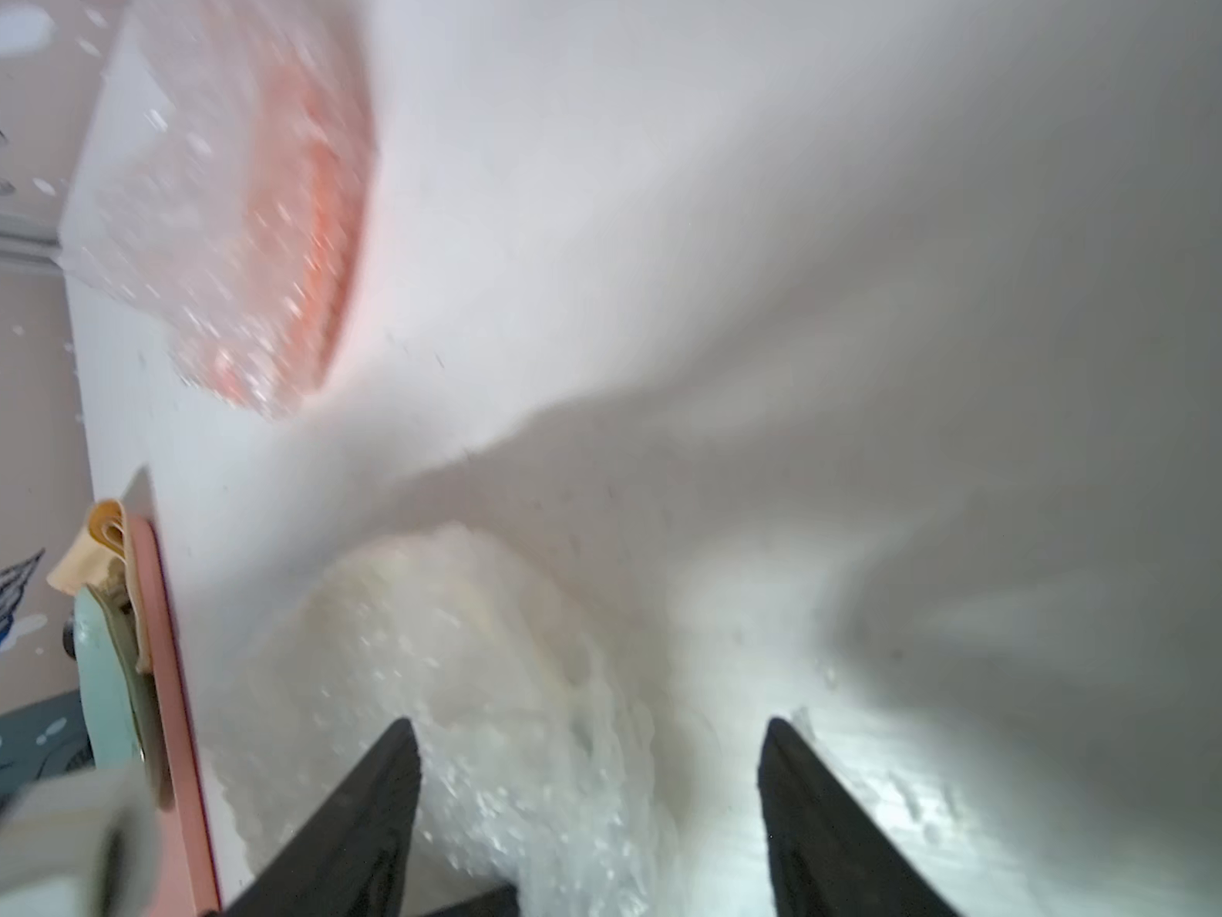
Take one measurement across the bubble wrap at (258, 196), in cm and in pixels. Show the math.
True size ≈ 9.4 cm
Opposite edges: (134, 161), (361, 225)
Apparent size = √((361 − 134)² + (225 − 161)²) = 236 px
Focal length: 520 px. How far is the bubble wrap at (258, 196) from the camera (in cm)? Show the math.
Depth = focal length × true size / apparent size = 520 × 9.4 / 236 = 20.7 cm
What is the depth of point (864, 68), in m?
0.10
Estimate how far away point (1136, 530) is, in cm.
8.3
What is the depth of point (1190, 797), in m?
0.08
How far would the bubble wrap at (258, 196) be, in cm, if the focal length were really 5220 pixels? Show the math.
Depth = focal length × true size / apparent size = 5220 × 9.4 / 236 = 207.9 cm
